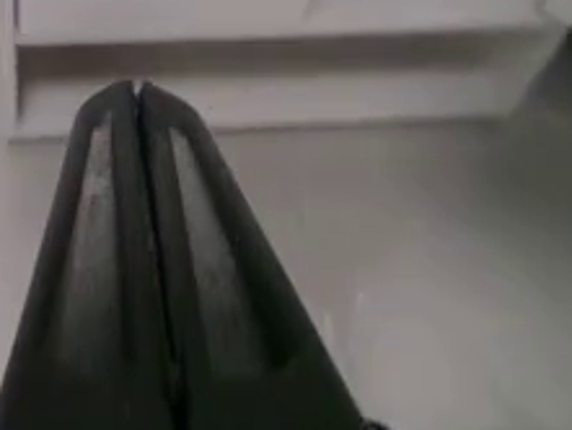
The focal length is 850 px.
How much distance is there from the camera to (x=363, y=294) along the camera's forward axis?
0.730m

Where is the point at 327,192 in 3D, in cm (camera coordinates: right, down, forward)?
(3.2, -2.0, 77.0)

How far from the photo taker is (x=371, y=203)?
0.779 m

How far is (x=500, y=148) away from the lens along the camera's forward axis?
0.850m

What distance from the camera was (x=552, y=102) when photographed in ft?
2.918

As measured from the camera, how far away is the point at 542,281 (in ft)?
2.595

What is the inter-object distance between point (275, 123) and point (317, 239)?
11.5cm

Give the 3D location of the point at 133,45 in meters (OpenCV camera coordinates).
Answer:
(-0.135, -0.152, 0.744)

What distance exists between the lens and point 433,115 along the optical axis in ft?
2.759

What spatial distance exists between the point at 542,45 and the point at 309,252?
0.280m

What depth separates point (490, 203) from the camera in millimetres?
816

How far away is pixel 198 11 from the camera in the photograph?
0.625 meters

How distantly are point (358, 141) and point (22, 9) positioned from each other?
0.353 metres

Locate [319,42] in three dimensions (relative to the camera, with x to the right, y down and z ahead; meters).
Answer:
(0.029, -0.162, 0.819)

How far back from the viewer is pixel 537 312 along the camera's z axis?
0.776 metres

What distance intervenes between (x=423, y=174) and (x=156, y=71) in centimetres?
25.5
